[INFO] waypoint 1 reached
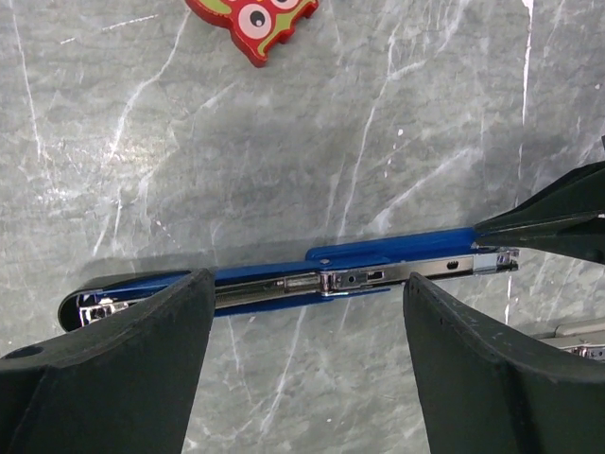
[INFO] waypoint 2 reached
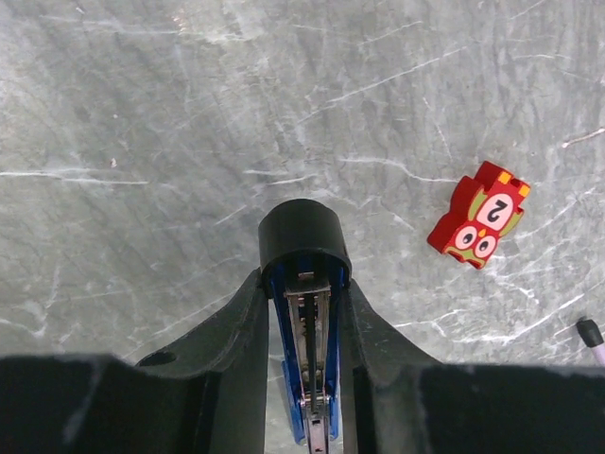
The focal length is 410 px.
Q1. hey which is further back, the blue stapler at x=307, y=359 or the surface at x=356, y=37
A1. the surface at x=356, y=37

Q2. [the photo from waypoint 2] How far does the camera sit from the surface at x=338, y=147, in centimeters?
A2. 23.4 centimeters

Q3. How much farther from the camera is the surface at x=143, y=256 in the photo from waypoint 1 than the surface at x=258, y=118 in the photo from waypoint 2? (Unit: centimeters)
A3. 3.4 centimeters

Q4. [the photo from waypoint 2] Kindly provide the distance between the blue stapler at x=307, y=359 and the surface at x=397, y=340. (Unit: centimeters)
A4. 7.3 centimeters

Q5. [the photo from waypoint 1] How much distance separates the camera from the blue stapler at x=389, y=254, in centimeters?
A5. 26.2 centimeters

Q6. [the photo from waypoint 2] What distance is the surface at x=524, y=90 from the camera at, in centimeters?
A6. 26.0 centimeters

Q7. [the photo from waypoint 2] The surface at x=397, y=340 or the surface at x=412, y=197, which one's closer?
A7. the surface at x=397, y=340

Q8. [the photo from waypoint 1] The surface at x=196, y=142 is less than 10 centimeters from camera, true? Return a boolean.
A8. false

